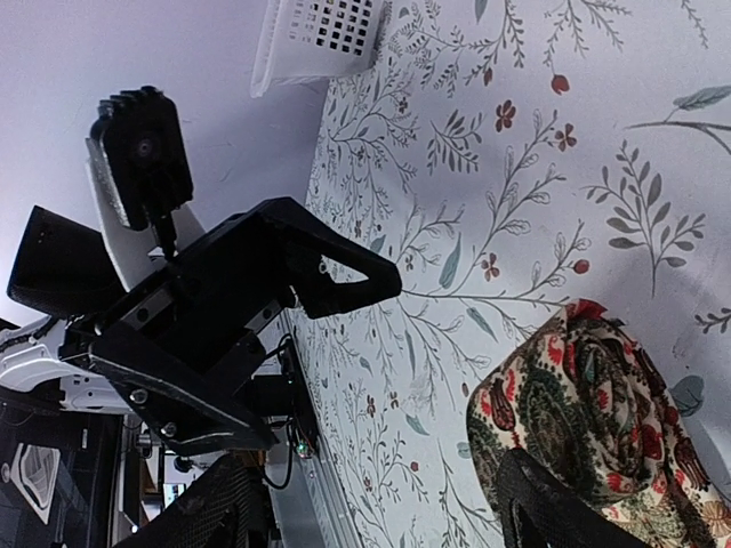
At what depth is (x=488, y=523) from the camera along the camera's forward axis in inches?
6.73

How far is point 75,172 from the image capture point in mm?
492

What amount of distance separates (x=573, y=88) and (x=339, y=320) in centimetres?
31.9

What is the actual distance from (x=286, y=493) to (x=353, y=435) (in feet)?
1.402

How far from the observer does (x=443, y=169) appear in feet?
0.776

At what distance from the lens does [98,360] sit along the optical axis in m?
0.119

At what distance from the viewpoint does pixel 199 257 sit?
16.6cm

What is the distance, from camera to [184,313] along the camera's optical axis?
0.171 m

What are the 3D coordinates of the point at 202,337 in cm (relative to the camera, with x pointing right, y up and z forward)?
(-8.1, -3.2, 17.8)

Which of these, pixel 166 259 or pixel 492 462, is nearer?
pixel 492 462

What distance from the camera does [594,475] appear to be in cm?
7.9

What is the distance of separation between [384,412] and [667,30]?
0.989ft

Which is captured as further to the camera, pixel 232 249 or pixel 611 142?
pixel 232 249

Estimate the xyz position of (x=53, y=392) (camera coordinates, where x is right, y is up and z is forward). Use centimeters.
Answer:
(-38.8, -14.9, 35.6)

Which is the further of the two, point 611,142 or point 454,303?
point 454,303

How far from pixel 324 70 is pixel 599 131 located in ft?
0.919

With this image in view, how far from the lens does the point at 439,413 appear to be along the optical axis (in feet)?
0.744
